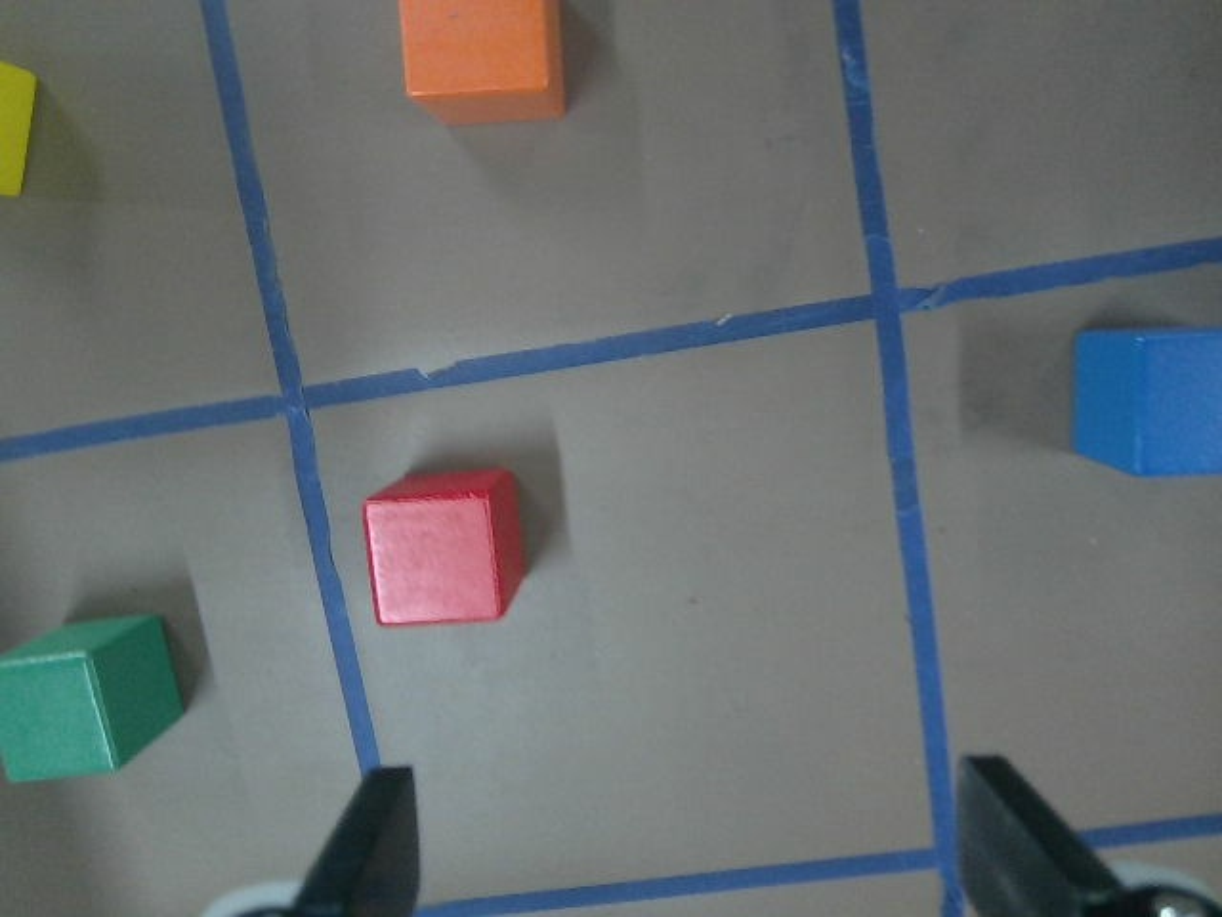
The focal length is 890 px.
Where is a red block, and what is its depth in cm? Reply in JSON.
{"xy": [443, 533], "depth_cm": 32.7}
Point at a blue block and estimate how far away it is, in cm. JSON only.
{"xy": [1148, 402], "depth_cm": 30.3}
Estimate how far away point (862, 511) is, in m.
0.36
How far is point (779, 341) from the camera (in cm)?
35.6
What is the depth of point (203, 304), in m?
0.37
